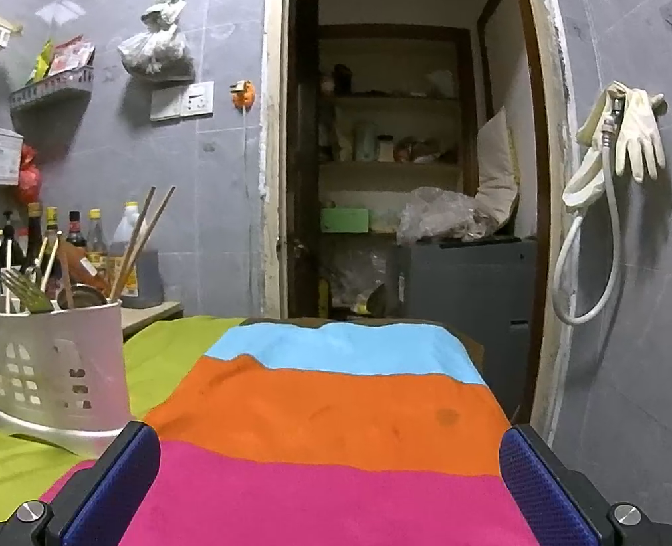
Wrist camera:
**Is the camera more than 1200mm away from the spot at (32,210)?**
No

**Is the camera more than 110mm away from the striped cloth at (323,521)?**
Yes

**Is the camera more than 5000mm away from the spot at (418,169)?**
No

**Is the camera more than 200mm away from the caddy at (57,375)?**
Yes

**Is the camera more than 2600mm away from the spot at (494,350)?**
No

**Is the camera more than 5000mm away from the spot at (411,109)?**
No

